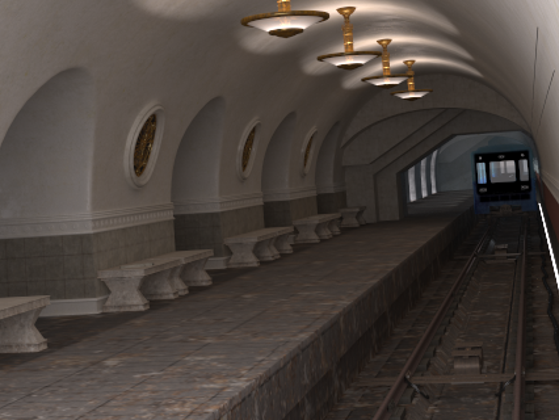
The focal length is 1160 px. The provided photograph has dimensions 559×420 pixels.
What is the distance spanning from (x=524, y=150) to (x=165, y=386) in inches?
1322

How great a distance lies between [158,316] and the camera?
13.5 meters

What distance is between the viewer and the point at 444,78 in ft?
104

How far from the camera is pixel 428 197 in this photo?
57.2 metres

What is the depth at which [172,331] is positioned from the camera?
12052 mm

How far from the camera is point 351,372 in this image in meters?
14.1

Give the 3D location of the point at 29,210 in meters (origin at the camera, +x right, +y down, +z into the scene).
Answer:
(-3.09, 0.00, 14.43)

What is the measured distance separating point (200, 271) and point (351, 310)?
4157 mm

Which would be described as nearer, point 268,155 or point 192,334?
point 192,334

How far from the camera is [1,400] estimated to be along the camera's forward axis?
870 cm

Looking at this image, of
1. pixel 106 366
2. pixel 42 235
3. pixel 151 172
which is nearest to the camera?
pixel 106 366

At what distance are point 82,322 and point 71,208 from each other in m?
1.58

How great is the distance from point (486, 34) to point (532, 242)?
74.0ft

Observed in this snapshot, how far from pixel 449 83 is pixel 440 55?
20.9 ft

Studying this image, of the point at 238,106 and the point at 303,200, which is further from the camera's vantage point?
the point at 303,200

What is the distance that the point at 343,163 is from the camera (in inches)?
1308

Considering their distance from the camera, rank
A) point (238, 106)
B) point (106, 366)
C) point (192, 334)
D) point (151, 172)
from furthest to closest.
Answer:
point (238, 106)
point (151, 172)
point (192, 334)
point (106, 366)

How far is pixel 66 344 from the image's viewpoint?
11614 millimetres

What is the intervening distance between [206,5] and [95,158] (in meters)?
2.34

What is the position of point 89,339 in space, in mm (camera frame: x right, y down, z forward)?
(-1912, 1295, 11887)

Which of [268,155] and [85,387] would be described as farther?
[268,155]

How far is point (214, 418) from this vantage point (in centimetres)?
772

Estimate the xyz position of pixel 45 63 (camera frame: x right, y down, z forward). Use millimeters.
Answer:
(-2401, -1499, 11846)
